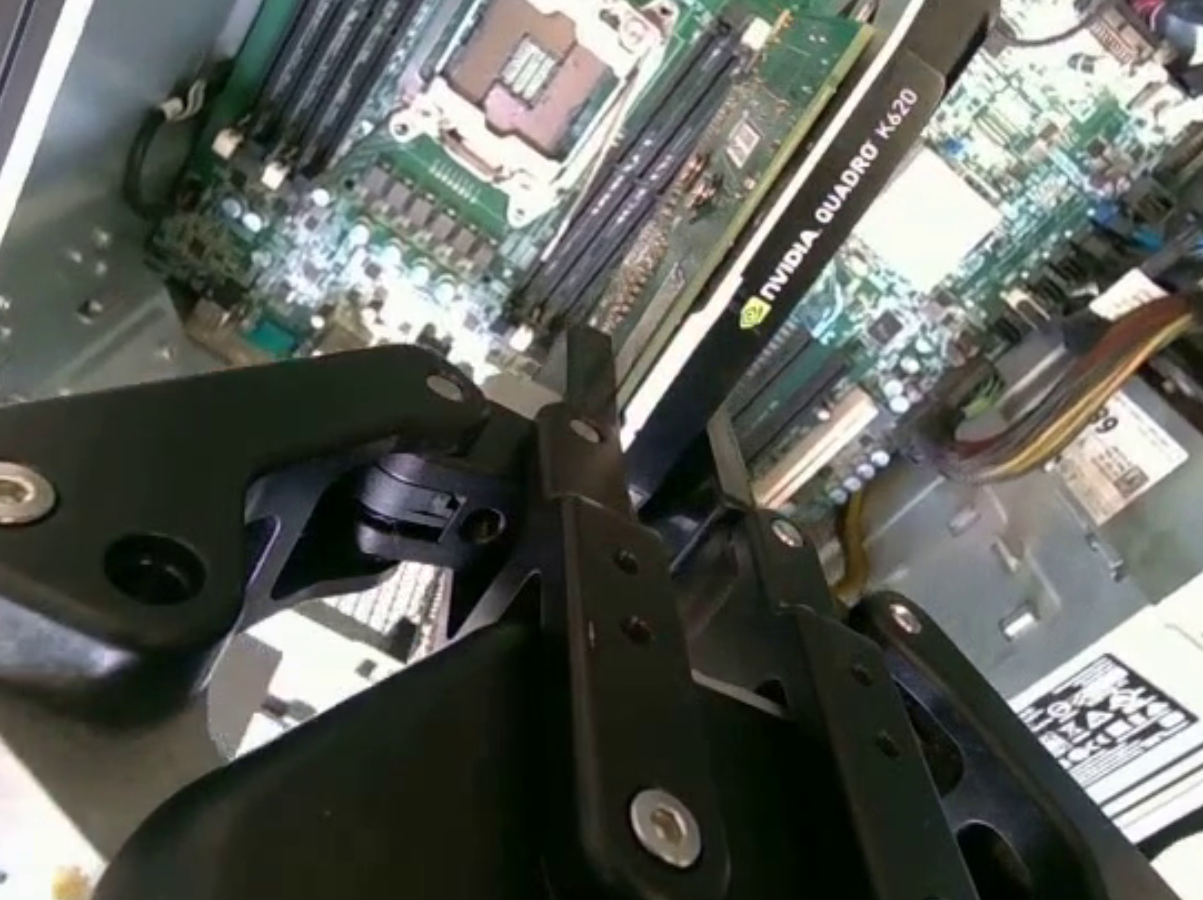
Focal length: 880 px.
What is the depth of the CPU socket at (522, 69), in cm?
31.8
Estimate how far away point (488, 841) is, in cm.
6.3
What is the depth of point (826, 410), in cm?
39.4
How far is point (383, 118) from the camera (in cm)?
33.8
